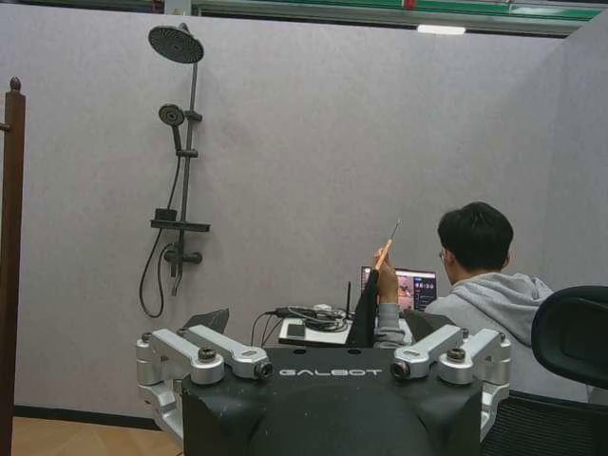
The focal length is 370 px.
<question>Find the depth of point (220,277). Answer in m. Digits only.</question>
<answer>1.93</answer>
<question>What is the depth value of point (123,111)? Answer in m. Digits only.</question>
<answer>1.92</answer>
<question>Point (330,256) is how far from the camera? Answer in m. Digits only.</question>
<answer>1.90</answer>
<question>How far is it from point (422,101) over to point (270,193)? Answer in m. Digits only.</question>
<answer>0.89</answer>
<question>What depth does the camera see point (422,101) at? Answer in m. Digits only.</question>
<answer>1.85</answer>
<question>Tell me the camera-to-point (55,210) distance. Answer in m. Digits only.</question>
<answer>1.95</answer>
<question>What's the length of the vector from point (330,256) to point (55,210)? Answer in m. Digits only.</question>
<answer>1.46</answer>
